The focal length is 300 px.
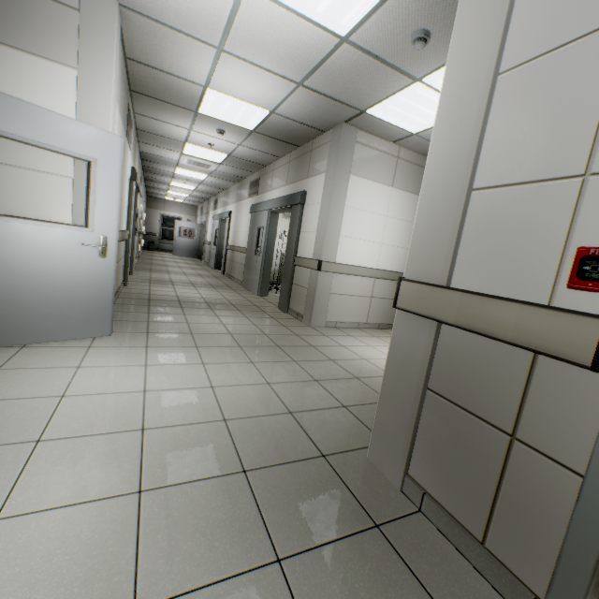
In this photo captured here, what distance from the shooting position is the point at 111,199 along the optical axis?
9.74ft

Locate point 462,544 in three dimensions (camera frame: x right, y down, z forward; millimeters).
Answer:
(722, 1082, 1324)

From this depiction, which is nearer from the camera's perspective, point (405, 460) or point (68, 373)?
point (405, 460)

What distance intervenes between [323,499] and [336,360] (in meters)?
2.15

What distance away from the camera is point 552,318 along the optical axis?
1059 millimetres

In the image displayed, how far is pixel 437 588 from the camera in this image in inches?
46.0

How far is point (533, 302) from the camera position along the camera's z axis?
1.12m

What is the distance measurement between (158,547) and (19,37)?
161 inches

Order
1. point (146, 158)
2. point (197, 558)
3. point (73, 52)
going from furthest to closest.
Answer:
point (146, 158), point (73, 52), point (197, 558)

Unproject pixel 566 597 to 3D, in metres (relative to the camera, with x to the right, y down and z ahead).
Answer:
(0.89, 0.99, 0.99)

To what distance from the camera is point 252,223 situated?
27.4 ft

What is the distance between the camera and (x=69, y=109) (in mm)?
2895

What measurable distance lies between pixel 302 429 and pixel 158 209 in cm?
2041

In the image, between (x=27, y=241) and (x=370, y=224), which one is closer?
(x=27, y=241)

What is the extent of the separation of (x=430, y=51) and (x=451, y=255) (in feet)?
8.70

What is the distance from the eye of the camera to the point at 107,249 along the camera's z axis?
3016 millimetres

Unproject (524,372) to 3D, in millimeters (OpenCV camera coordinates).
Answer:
(880, 287, 1171)

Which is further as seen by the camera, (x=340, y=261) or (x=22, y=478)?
(x=340, y=261)

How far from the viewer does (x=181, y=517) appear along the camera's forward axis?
4.27ft

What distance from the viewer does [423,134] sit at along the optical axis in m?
4.63

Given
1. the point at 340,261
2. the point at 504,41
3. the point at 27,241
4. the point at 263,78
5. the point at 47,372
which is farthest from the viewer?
the point at 340,261

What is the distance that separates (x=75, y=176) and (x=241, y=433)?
118 inches

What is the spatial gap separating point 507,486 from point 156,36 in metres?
4.81
